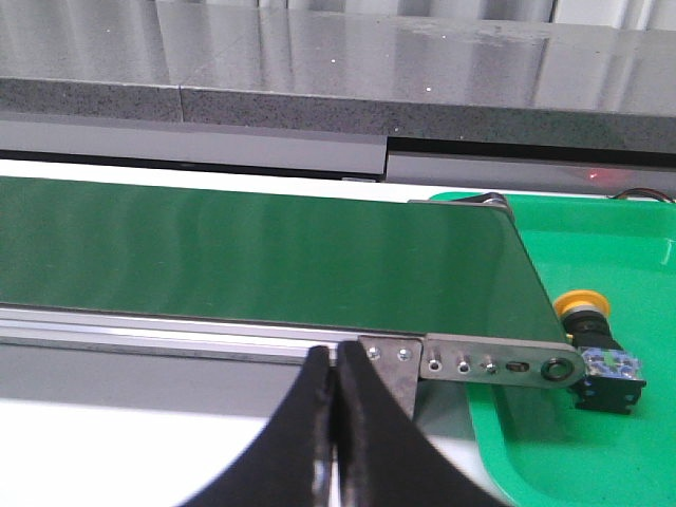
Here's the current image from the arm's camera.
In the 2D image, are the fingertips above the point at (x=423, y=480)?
yes

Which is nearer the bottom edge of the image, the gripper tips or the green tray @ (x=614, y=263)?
the gripper tips

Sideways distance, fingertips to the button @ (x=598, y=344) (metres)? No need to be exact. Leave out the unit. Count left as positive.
-0.16

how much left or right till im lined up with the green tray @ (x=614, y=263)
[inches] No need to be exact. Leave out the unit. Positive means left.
-9

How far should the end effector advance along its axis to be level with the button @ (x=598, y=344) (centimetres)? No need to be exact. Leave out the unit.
18

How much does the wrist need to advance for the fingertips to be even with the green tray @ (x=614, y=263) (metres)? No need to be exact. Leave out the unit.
0.32

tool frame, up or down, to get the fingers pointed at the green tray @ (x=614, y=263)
down

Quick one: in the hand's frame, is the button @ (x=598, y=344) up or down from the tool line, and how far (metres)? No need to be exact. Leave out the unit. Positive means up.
-0.10

